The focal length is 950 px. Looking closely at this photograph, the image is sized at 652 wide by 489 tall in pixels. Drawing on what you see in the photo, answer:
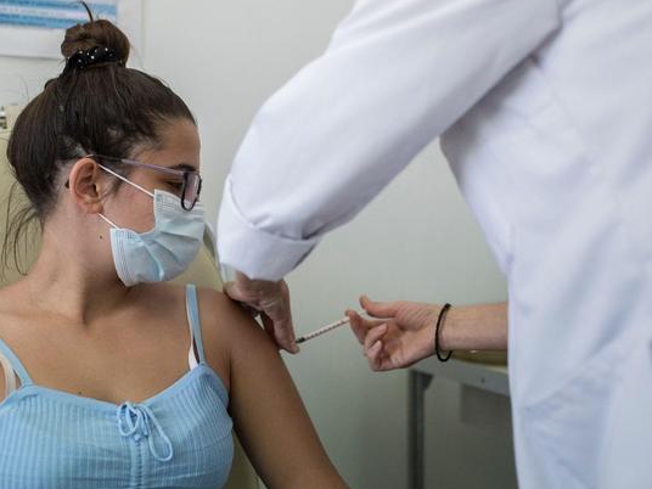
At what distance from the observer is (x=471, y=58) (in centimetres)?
88

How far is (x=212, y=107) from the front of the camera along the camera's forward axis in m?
2.04

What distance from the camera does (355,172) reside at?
2.98 ft

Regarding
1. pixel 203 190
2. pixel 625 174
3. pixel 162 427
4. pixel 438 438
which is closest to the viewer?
pixel 625 174

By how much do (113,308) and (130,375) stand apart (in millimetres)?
129

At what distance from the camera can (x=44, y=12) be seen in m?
1.85

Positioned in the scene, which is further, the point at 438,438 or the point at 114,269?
the point at 438,438

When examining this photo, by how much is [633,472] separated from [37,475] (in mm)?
733

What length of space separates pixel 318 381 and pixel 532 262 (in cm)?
130

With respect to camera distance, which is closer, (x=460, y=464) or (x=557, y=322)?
(x=557, y=322)

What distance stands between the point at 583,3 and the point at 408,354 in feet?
2.20

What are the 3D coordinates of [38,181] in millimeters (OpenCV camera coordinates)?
(-437, -95, 1416)

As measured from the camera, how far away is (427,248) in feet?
7.61

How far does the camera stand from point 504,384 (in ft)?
5.96

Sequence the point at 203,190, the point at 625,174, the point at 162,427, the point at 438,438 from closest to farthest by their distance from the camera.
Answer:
the point at 625,174, the point at 162,427, the point at 203,190, the point at 438,438

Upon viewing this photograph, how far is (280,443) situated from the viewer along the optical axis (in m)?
1.44

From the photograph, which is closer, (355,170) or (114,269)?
(355,170)

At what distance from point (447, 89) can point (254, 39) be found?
1.28 m

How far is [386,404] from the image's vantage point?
2295mm

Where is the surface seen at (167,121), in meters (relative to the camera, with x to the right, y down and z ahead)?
(-0.24, -0.18, 1.40)

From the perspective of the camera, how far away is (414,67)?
874mm

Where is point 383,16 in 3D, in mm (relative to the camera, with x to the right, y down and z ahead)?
(54, -212, 882)

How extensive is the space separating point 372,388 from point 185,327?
2.96ft
